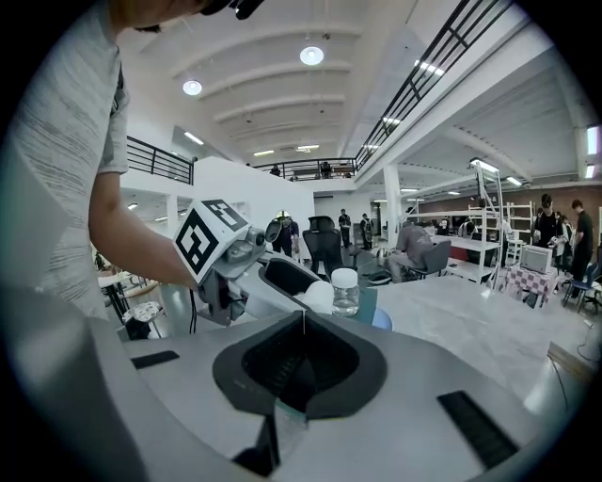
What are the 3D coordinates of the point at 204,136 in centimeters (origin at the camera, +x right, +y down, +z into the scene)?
(-404.3, -428.1, 428.8)

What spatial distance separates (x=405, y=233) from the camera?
1800 mm

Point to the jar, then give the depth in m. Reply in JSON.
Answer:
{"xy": [345, 290], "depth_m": 0.320}

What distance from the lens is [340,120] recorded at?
5.167 m

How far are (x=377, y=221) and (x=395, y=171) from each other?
3860 mm

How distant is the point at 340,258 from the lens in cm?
158.4

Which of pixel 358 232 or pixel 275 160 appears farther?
pixel 275 160

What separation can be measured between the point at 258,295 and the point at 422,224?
3076mm

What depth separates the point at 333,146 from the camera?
7.189 metres

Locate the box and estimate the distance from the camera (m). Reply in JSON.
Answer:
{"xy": [366, 304], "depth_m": 0.362}

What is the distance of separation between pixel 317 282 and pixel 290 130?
25.320 ft

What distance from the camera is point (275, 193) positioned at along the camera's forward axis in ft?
12.859

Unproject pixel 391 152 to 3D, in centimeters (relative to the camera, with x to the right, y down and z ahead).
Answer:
(187.2, -190.9, 246.5)

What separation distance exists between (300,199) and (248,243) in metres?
3.978

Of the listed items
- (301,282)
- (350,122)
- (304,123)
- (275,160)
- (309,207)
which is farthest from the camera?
(275,160)

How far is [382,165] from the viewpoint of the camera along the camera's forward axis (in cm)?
297.3

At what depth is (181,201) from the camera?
4.084 metres

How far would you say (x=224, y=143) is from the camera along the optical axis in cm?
539.5

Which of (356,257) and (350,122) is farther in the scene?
(350,122)
